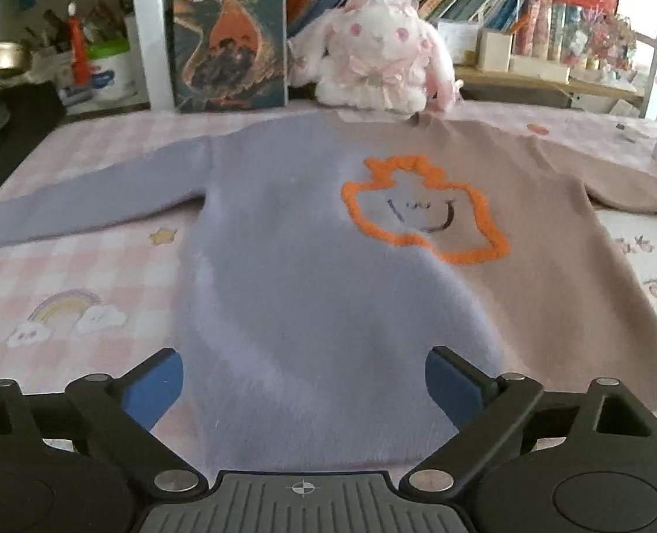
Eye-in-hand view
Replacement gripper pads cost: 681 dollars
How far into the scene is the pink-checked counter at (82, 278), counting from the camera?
31.9 centimeters

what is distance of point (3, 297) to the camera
29.7 centimeters

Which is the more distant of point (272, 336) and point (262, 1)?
point (262, 1)

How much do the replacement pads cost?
The replacement gripper pads cost 681 dollars.

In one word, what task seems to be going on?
Folding

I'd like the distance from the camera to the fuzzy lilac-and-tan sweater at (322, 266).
31.5 centimeters

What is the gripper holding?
Nothing, it's empty

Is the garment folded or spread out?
It is spread out flat.

